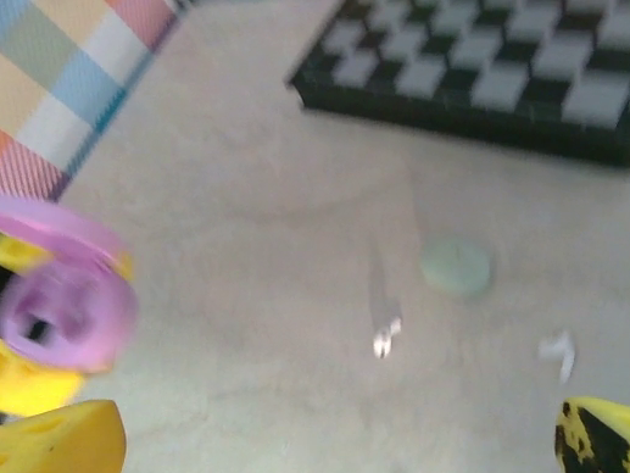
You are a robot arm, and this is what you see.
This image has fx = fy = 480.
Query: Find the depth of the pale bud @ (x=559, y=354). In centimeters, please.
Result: Roughly 33 centimeters.
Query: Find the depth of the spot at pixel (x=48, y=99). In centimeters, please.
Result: Roughly 74 centimeters.
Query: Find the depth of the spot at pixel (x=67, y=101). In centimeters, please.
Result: Roughly 76 centimeters.
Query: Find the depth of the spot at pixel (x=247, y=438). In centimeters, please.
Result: Roughly 41 centimeters.
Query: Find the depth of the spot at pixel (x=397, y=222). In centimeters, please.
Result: Roughly 45 centimeters.
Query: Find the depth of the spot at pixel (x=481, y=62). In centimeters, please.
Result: Roughly 44 centimeters.
